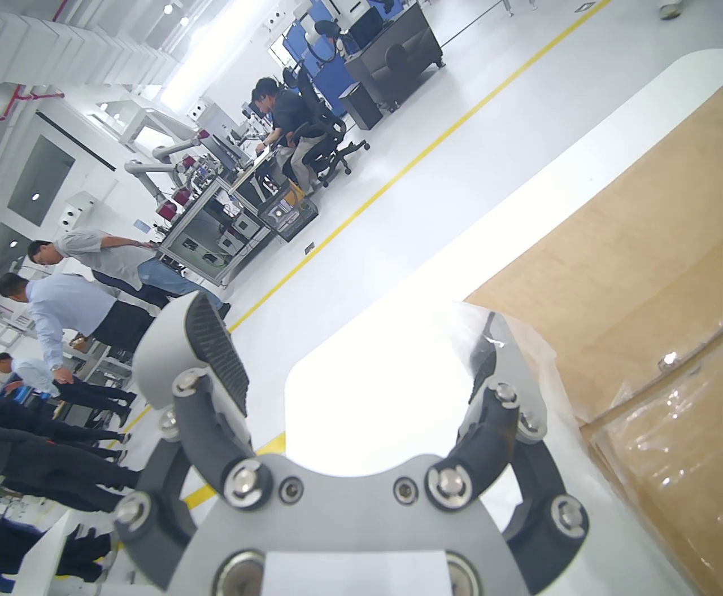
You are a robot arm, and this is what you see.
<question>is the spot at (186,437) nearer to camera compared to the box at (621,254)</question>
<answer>Yes.</answer>
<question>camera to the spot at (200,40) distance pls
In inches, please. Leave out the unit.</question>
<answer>190.7</answer>
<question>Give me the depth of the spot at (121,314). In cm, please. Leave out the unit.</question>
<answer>209.3</answer>
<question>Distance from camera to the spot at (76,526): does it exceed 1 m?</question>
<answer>Yes.</answer>
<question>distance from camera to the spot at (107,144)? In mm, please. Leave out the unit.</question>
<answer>4108</answer>
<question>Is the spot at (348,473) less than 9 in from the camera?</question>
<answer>No.</answer>
